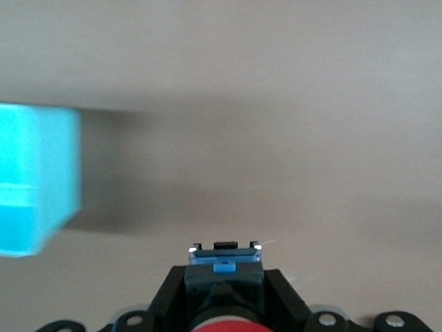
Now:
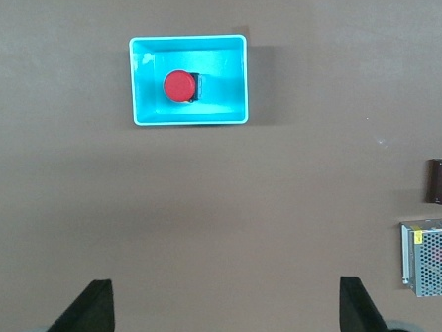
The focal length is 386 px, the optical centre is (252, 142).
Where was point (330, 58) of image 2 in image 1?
[212, 141]
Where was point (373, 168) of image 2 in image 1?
hidden
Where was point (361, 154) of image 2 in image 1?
hidden
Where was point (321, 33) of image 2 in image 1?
[200, 97]
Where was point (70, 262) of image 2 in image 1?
out of view
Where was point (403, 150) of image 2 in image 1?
[321, 297]
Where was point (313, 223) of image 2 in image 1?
out of view
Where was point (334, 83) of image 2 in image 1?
[216, 181]
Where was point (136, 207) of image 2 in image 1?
out of view
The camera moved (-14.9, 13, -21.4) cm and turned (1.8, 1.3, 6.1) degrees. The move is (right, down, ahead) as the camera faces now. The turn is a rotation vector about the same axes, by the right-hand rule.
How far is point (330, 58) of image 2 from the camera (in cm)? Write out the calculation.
Same point in image 1: (212, 141)
Lens distortion: small
With the camera's turn undone = (212, 141) rotated by (-1.8, -1.3, -6.1) degrees = (204, 158)
Shift in x = 204 - 330 = -126 px
Pixels from centre = 204 - 252 = -48 px
Depth = (focal length * move right - pixels from centre * move ahead) / shift = (386 * (-14.9) - (-48) * (-21.4)) / (-126) = (-5751.4 - 1027.2) / (-126) = -6778.6 / (-126) = 53.8 cm
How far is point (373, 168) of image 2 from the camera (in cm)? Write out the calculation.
Same point in image 1: hidden, so can't triangulate
Estimated depth: about 55.2 cm
